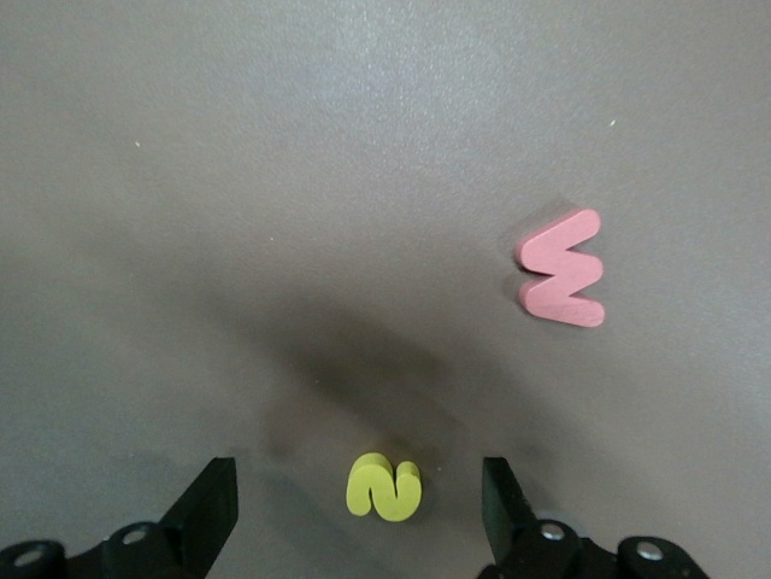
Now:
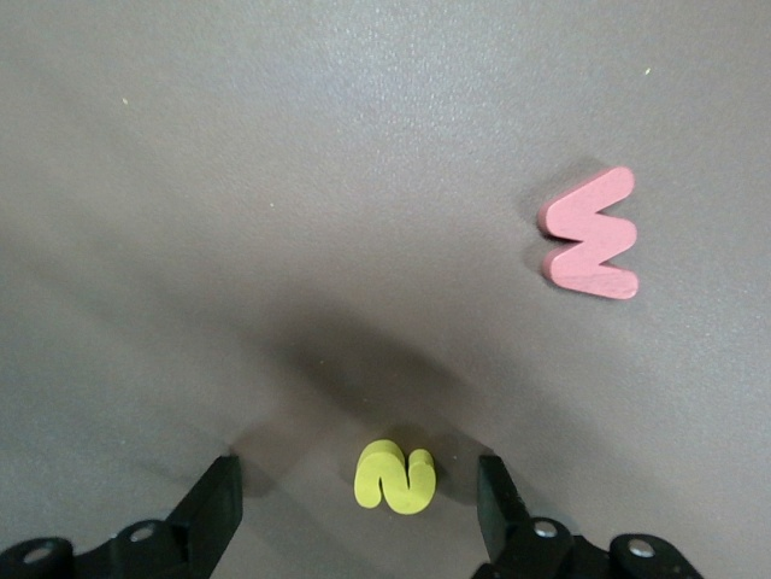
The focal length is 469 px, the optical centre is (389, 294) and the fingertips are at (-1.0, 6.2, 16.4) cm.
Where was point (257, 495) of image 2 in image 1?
[254, 500]
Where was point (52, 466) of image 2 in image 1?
[47, 467]
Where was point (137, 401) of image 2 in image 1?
[136, 400]
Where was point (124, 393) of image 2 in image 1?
[122, 392]
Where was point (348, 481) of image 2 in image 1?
[341, 490]
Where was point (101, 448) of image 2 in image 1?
[98, 447]
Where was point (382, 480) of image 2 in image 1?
[371, 490]
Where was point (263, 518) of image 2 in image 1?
[259, 521]
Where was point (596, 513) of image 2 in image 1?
[591, 517]
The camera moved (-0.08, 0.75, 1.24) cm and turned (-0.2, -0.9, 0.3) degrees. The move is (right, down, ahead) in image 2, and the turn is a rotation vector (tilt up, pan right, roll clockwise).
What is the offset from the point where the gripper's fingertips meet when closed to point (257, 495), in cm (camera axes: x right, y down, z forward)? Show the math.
Same point in image 1: (254, 500)
Lens distortion: small
With the camera's turn undone = (254, 500) rotated by (0.2, 0.9, -0.3) degrees = (263, 498)
Parallax in x = 263 - 257 = 6 px, too small to triangulate
Depth ~ 15.2 cm
Right of the camera = (x - centre x) * depth / focal length = (257 - 389) * 15.2 / 469 = -4.3 cm
Down from the camera = (y - centre y) * depth / focal length = (495 - 294) * 15.2 / 469 = 6.5 cm
From the fingertips = (right, down, depth) - fingertips = (-4.3, 6.5, 15.2) - (-1.0, 6.2, 16.4) = (-3.3, 0.3, -1.2) cm
Between the fingers? maybe
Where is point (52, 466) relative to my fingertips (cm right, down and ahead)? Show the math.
Same point in image 1: (47, 467)
Lens distortion: small
With the camera's turn undone = (47, 467) rotated by (0.2, 0.9, -0.3) degrees = (59, 465)
Parallax in x = 59 - 52 = 7 px, too small to triangulate
Depth ~ 15.2 cm
Right of the camera ~ -11.1 cm
Down from the camera ~ 5.6 cm
From the fingertips = (right, down, depth) - fingertips = (-11.1, 5.6, 15.2) - (-1.0, 6.2, 16.4) = (-10.1, -0.6, -1.2) cm
Between the fingers? no
